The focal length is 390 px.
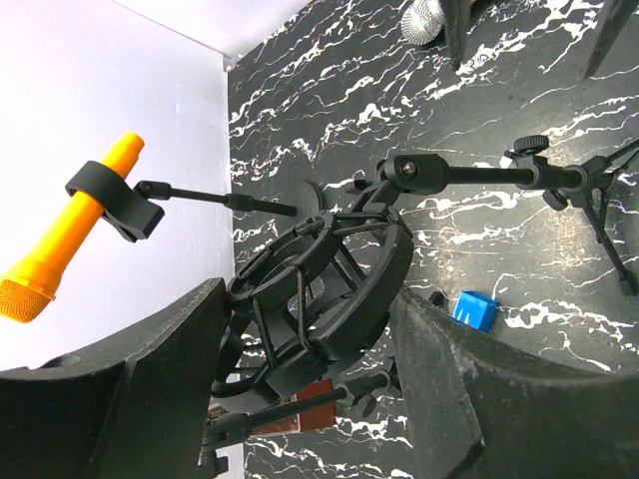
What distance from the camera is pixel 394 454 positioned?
1.663 ft

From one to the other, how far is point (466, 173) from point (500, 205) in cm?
25.0

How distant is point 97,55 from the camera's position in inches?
26.43

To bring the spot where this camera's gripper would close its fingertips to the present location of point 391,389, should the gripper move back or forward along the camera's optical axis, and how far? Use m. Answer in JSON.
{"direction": "forward", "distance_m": 0.270}

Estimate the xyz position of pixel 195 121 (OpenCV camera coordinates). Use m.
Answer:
(-0.238, -0.248, 0.794)

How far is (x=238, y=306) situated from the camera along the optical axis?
0.455ft

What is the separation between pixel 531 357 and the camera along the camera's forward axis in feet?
0.26

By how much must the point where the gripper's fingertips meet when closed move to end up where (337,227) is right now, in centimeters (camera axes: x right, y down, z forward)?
(1.2, -2.4, 0.2)

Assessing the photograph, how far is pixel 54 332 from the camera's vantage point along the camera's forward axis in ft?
1.84

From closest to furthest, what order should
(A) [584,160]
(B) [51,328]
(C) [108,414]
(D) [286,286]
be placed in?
(C) [108,414] < (D) [286,286] < (A) [584,160] < (B) [51,328]

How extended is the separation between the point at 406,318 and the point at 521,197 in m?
0.37

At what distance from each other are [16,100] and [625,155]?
2.559 feet

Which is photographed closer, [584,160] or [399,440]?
[584,160]

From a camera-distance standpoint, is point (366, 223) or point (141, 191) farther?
point (141, 191)

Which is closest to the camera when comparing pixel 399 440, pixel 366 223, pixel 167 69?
pixel 366 223

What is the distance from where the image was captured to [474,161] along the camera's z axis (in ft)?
1.52

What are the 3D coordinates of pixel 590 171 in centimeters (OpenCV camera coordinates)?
(21.7, -5.6, 30.1)

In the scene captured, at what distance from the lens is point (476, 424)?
71 millimetres

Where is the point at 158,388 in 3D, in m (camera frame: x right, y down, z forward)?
(-0.032, 0.031, 0.081)

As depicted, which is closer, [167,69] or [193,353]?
[193,353]

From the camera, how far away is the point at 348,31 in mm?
619

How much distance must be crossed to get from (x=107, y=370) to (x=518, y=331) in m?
0.44

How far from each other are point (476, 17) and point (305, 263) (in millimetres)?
484

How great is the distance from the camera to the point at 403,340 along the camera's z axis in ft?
0.41

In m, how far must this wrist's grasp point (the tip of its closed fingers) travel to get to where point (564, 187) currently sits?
0.25

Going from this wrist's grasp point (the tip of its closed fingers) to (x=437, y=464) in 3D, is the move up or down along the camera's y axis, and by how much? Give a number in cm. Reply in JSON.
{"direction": "down", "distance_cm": 3.4}

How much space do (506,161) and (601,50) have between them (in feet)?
0.83
